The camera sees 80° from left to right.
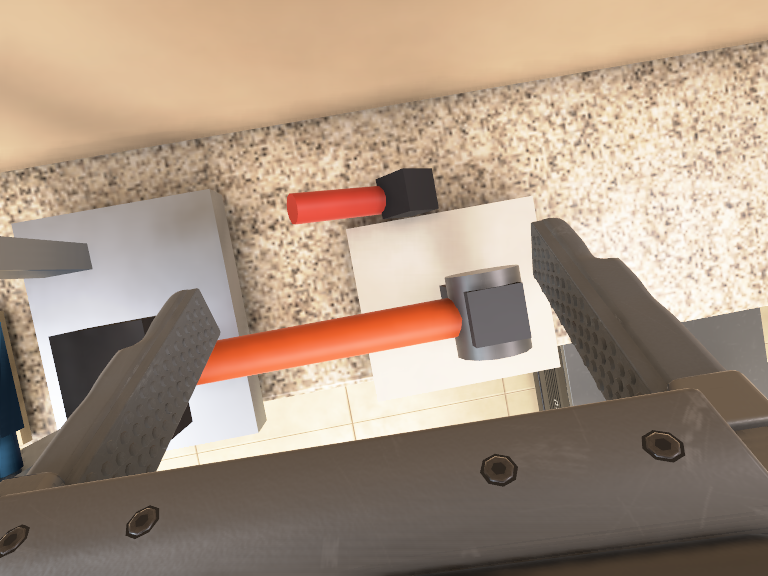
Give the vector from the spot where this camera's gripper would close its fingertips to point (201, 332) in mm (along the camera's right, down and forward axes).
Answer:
(-53, 17, -5)

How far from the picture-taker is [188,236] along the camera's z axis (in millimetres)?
325

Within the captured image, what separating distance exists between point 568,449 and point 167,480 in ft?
0.194

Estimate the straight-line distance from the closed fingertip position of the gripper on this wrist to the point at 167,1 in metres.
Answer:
0.150

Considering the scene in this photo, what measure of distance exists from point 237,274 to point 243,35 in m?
0.177

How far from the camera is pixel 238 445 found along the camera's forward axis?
1301mm

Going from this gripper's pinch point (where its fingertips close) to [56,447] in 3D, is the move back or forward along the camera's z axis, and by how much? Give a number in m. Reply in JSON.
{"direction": "back", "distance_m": 0.054}

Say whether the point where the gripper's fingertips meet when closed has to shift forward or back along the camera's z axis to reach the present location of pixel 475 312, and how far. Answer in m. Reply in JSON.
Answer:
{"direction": "forward", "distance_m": 0.070}

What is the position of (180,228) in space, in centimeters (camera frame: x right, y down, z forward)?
(-14.5, -4.2, 32.5)

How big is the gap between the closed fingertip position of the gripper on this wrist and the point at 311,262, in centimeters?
22.4

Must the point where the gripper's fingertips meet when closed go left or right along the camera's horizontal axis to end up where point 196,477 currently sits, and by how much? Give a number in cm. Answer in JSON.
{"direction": "left", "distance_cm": 2.2}

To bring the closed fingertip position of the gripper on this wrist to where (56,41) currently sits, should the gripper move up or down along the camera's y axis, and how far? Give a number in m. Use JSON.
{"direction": "up", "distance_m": 0.108}

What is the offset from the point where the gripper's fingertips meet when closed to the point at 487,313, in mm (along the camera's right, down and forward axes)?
(57, 15, 71)

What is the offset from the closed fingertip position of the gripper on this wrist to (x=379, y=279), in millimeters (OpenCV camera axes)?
(3, -4, 181)

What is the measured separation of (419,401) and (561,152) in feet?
3.408

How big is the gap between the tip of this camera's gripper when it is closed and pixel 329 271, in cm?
22.1

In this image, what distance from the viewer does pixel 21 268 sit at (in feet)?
0.686

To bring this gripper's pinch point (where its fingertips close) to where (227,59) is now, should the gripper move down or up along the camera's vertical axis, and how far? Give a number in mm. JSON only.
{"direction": "up", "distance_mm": 122}

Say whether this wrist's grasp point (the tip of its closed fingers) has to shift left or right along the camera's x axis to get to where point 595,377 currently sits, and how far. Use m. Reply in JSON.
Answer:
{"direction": "right", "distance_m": 0.057}

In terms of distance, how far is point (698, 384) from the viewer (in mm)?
78
